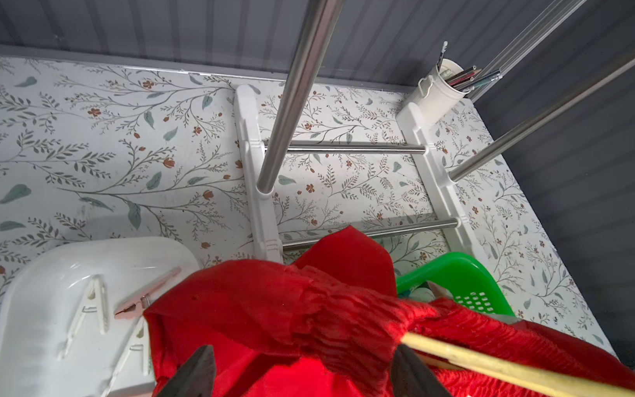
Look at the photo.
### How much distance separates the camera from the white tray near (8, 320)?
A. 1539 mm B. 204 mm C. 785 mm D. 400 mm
B. 204 mm

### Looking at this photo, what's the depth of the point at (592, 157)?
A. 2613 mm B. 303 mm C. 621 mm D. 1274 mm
C. 621 mm

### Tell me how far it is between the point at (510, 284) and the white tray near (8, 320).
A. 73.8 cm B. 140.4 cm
A. 73.8 cm

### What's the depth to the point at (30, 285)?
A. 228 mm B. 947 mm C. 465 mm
A. 228 mm

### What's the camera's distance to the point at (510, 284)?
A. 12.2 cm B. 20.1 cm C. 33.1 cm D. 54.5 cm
D. 54.5 cm

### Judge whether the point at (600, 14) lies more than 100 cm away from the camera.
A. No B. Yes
A. No

